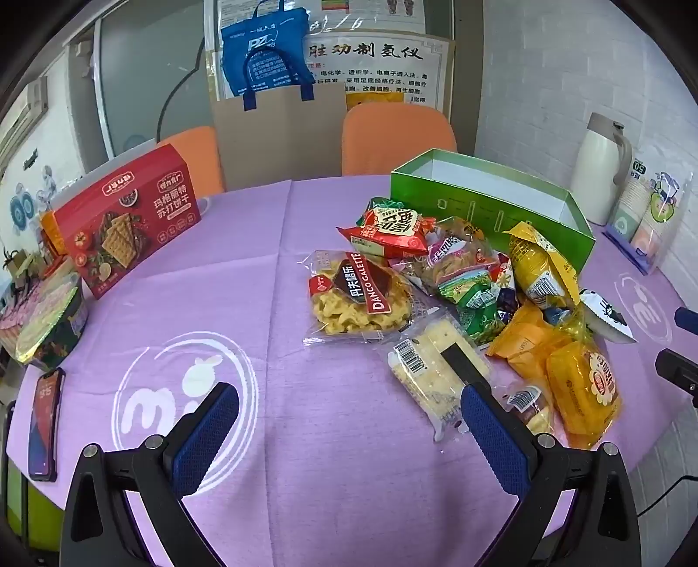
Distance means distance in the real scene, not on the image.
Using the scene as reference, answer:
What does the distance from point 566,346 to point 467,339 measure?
3.03 inches

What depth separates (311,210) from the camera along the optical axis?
0.379m

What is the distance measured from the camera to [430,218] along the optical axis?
277 millimetres

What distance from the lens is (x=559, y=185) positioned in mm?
549

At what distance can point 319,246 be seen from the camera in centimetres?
30.9

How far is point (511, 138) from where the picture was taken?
0.698m

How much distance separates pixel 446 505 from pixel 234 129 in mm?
933

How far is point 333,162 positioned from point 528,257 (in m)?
0.756

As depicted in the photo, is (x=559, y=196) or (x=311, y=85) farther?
(x=311, y=85)

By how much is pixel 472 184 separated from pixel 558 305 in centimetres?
34.9

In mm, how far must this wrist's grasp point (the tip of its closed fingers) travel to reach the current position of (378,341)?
64

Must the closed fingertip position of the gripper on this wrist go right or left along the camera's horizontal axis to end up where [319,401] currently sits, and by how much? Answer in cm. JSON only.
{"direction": "left", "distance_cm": 2.1}

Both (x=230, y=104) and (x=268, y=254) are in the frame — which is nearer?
(x=268, y=254)

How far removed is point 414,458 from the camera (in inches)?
5.76

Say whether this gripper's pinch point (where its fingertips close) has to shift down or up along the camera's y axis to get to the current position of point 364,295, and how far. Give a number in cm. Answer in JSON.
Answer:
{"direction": "up", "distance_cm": 4.3}

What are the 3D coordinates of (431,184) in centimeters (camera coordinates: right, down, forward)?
(9.9, -14.9, 29.3)

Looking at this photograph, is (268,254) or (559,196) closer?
(268,254)

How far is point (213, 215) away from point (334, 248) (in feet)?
0.825

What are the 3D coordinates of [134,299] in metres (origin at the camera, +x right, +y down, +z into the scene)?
(-0.269, -0.009, 0.256)

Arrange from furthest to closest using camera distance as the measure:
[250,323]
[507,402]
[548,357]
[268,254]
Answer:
[268,254] → [250,323] → [548,357] → [507,402]

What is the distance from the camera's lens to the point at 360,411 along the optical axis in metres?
0.171

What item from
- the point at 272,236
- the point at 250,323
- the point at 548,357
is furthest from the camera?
the point at 272,236

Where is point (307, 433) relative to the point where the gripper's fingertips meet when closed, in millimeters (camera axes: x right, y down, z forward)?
(-28, 49, 30)

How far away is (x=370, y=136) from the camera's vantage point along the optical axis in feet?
2.110

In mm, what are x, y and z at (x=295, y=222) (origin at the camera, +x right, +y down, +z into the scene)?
(-75, -115, 353)

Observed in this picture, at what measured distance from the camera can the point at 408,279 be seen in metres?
0.245

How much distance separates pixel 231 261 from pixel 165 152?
9.45 inches
